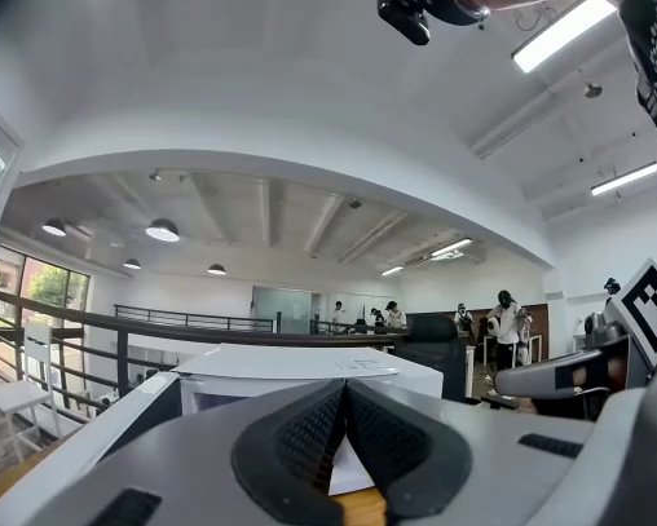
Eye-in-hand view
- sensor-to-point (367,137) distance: 1.64m
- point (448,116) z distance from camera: 2.04m
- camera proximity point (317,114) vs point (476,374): Point (317,114)
